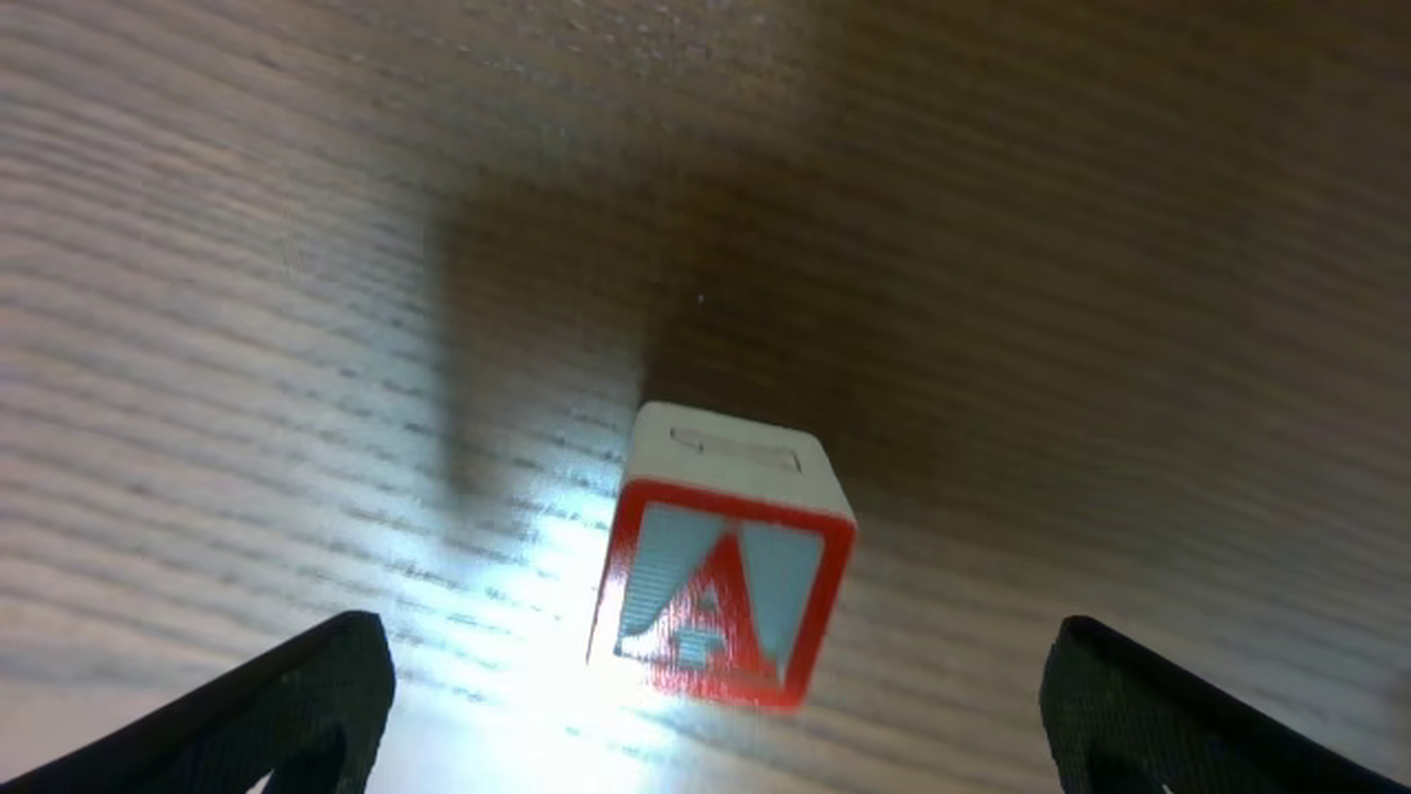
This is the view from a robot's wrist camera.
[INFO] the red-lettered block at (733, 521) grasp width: 29 millimeters
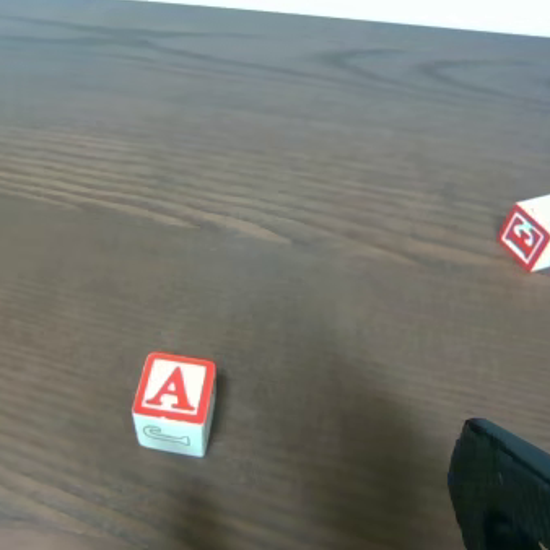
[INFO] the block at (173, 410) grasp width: 32 millimeters
